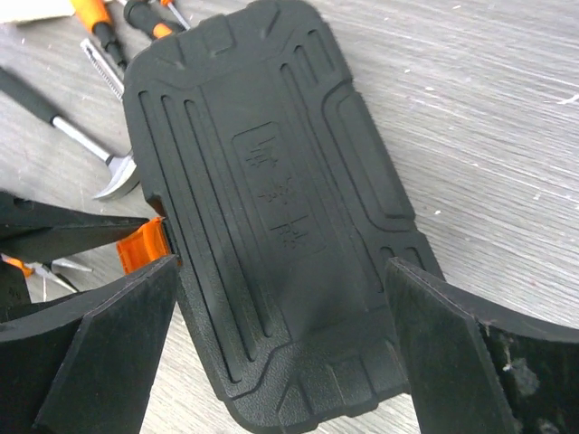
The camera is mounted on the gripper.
is the gripper right of the orange-and-black screwdriver at column 93, row 15
Reply YES or NO. YES
Which way is the hammer at column 121, row 166 from the fingertips, left or right, and how far? No need to be exact. Tell me briefly. Maybe 5 inches to the left.
Report the distance the hammer at column 121, row 166 lies ahead of the fingertips along the gripper's heading. No need to be exact. Tell me briefly. Still 6 inches.
How far does the arm still need to advance before the fingertips are even with the orange-and-black screwdriver at column 93, row 15? No need to be exact. Tell me briefly. Roughly 10 inches.
